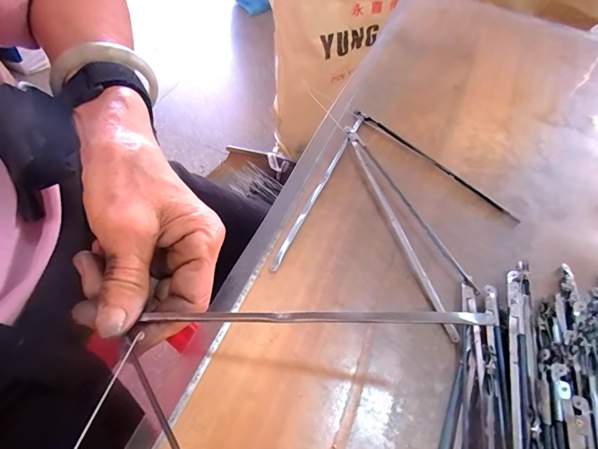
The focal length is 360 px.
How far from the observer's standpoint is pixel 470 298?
0.778ft

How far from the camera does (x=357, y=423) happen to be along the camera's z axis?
201 millimetres

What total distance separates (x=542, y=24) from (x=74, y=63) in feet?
1.806

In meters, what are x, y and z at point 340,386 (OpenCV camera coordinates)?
(0.024, 0.094, 0.211)

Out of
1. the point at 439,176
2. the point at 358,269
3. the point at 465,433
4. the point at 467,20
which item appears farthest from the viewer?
the point at 467,20

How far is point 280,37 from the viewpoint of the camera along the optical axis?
0.789 meters

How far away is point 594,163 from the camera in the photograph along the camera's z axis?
0.334 meters

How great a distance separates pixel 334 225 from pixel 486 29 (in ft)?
1.176

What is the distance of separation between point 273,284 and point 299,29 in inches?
26.09

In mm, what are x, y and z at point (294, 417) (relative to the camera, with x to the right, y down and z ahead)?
(-3, 107, 200)

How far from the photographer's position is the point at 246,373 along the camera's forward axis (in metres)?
0.211

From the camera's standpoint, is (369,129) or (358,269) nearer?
(358,269)

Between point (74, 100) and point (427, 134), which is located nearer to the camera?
point (74, 100)

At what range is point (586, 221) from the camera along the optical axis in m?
0.295

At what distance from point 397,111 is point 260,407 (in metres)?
0.290

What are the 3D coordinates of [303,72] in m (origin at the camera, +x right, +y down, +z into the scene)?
(0.010, -0.335, 0.798)

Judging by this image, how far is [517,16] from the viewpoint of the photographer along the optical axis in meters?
0.476

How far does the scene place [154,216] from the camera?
0.193 metres

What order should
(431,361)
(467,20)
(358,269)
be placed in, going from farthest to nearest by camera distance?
1. (467,20)
2. (358,269)
3. (431,361)

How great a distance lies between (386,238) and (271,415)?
0.471 ft

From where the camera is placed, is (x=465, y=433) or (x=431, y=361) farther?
(x=431, y=361)

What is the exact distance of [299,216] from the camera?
0.876 feet

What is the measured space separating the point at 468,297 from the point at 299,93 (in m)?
0.710
